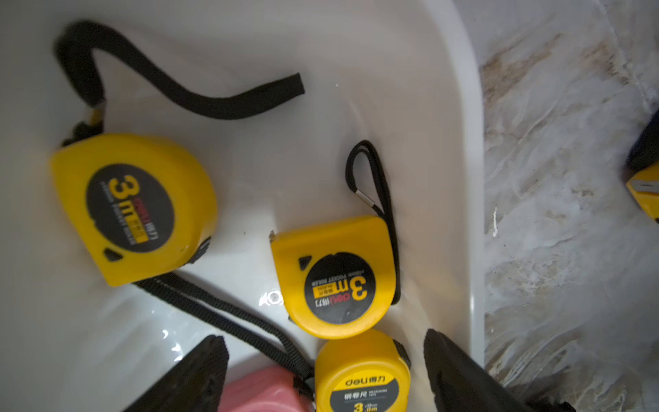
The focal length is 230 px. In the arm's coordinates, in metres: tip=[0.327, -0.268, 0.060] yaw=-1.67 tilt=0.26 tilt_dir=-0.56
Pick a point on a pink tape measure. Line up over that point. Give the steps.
Pink tape measure: pixel (263, 390)
Going straight down, the gripper lands at: (321, 316)
Error right in the image ≈ -0.034 m
Error up in the image ≈ -0.055 m
Image right, in the arm's axes = (cos(yaw), sin(yaw)) = (cos(-1.67), sin(-1.67)) = (-0.099, -0.995)
Image up, in the arm's axes = (-sin(yaw), cos(yaw)) = (0.995, -0.099)
Move = error right * image right + error up * image up = -0.034 * (-0.099, -0.995) + (-0.055) * (0.995, -0.099) = (-0.051, 0.039) m
New position = tip + move = (0.327, -0.268) + (-0.051, 0.039) = (0.276, -0.229) m
Length of the move = sqrt((-0.051)^2 + 0.039^2) = 0.064 m
Lined up already (within 0.02 m)? 0.064 >= 0.02, so no
